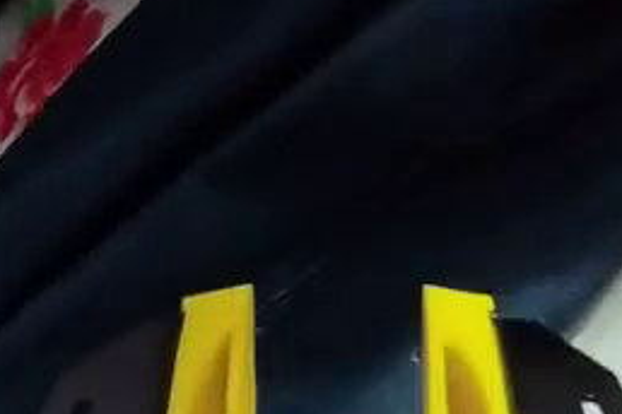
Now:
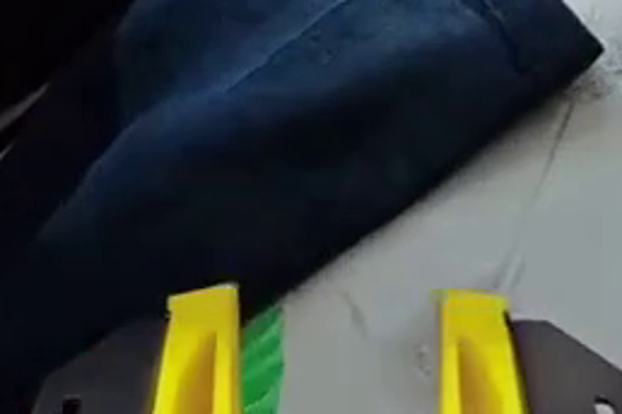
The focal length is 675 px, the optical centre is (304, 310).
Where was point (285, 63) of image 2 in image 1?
out of view
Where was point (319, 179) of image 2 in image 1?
out of view
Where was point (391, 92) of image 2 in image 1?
out of view
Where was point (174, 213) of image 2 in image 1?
out of view
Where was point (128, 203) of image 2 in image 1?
out of view
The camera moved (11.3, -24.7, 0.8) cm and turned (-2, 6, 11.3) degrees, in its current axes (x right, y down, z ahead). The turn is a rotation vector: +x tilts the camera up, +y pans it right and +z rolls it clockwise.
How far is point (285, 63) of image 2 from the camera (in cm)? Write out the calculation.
Match in image 1: out of view, so can't triangulate
Estimated depth ≈ 26.1 cm
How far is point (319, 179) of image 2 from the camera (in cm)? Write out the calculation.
Match in image 1: out of view, so can't triangulate
Estimated depth ≈ 26.1 cm
